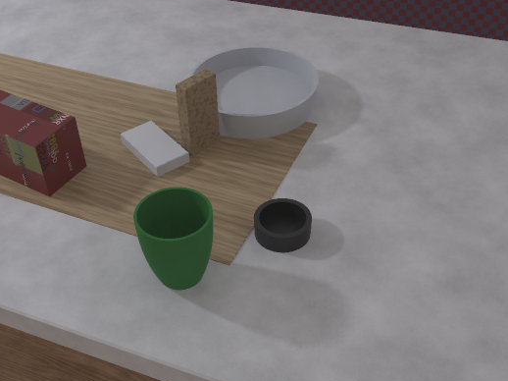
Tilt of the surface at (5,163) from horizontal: 90 deg
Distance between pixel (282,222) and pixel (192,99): 14.9 cm
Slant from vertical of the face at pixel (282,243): 0 deg
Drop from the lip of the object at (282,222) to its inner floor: 1.6 cm
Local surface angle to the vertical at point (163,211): 5 deg
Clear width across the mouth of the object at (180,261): 5.7 cm
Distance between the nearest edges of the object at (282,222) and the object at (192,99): 11.6 cm
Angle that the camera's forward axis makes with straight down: 49 deg
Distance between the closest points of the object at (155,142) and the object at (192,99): 0.4 cm
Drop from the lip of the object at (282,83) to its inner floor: 2.3 cm
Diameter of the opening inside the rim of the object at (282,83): 13.6 cm
